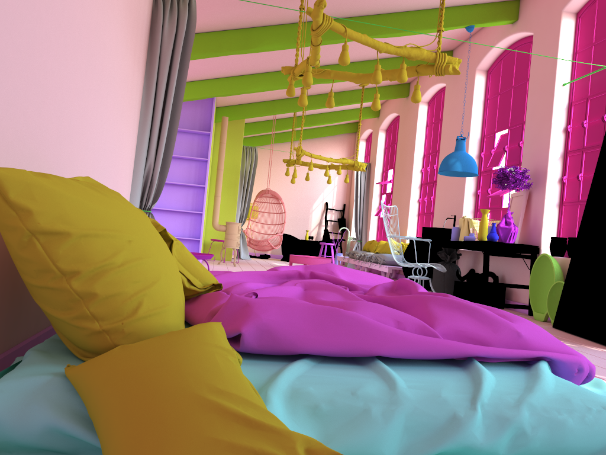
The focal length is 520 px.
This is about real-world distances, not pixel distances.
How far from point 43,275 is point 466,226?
627 centimetres

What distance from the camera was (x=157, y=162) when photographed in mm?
4610

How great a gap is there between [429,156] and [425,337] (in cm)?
876

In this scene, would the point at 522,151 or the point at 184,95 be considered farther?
the point at 184,95

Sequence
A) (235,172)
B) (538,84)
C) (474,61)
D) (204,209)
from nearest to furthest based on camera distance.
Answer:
(538,84)
(474,61)
(204,209)
(235,172)

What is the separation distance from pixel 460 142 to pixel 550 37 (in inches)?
62.7

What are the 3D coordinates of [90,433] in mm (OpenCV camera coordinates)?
(-543, 511, 1343)

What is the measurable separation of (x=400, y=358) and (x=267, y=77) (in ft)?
23.9

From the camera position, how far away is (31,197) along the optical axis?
144cm

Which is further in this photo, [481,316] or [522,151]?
[522,151]

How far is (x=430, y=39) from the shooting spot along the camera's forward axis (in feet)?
27.0

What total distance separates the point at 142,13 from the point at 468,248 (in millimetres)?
4432

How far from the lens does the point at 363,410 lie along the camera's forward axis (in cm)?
152

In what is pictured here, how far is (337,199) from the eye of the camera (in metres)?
15.2

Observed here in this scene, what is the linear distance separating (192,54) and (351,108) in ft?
23.1

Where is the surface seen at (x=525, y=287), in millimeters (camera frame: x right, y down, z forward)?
(2579, 618, 6075)

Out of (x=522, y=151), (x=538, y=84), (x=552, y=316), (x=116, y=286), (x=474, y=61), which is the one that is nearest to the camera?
(x=116, y=286)

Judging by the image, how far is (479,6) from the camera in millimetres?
6987

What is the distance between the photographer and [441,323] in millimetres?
2033

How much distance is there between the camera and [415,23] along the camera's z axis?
6.84 metres

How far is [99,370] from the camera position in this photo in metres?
1.33

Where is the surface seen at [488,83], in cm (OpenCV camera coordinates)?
(288, -232, 814)

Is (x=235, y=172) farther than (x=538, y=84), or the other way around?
(x=235, y=172)
